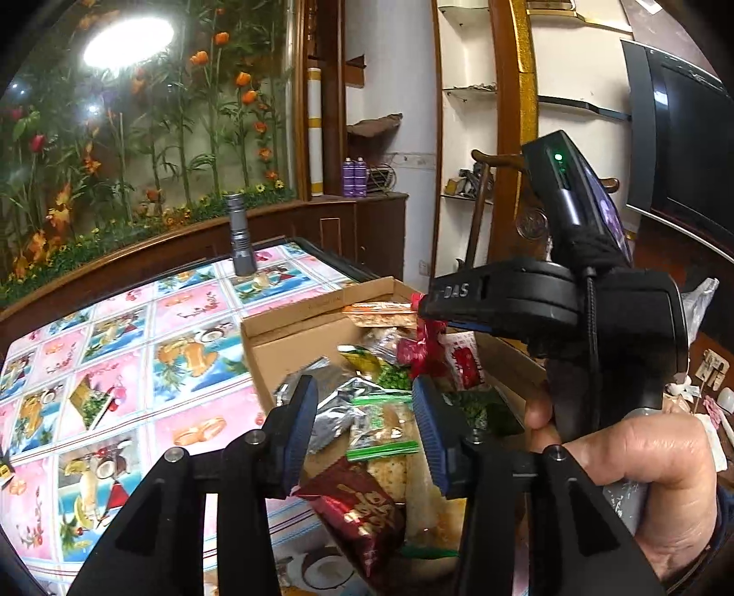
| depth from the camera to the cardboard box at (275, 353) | 29 centimetres |
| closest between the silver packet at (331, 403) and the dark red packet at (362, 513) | The dark red packet |
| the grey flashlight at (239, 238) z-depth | 46 centimetres |
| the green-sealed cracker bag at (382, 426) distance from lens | 16 centimetres |
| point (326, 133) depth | 138 centimetres |
